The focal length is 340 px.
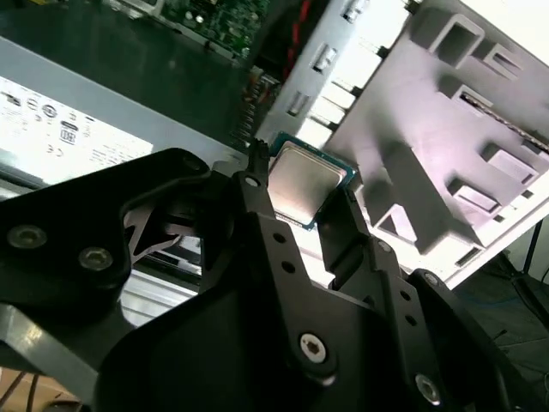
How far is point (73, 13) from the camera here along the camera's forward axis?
21.0 centimetres

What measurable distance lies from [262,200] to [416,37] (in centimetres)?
25.1

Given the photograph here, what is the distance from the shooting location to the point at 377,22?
0.283 metres

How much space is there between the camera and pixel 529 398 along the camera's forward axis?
8.2 centimetres

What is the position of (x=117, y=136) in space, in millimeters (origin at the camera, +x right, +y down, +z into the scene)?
(-83, -36, 180)

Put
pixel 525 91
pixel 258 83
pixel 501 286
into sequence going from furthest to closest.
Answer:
pixel 501 286 → pixel 525 91 → pixel 258 83

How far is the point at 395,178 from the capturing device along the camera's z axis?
32.5 cm

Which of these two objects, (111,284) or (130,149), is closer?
(111,284)

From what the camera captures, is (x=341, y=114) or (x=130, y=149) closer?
(x=130, y=149)

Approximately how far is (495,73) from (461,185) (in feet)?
0.369

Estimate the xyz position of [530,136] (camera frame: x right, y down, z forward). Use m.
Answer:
(0.234, -0.061, 0.305)

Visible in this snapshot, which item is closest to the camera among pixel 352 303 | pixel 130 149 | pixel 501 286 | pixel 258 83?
pixel 352 303

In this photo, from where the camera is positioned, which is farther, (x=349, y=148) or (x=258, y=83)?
(x=349, y=148)

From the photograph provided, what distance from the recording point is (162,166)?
9.8 cm

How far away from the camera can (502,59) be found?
10.84 inches

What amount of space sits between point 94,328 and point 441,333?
0.094 meters

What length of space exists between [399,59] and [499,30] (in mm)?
82

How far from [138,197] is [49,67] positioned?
0.404 ft

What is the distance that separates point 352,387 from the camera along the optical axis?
0.214 feet

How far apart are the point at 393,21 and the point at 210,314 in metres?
0.299

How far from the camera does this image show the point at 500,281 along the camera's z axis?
1.668 metres

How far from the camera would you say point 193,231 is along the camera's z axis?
0.109 metres

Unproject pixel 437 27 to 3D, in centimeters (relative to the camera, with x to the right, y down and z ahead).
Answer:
(12.4, -13.3, 25.4)
